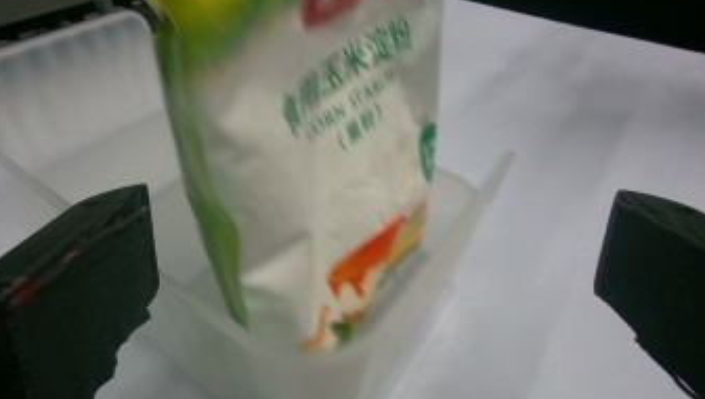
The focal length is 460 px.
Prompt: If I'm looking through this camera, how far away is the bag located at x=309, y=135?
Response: 12.4 cm or so.

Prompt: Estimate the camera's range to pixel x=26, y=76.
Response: Close to 22.7 cm.

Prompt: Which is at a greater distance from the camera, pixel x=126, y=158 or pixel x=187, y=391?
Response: Pixel x=126, y=158 is further.

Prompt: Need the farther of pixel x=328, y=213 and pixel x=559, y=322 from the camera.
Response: Looks like pixel x=559, y=322.

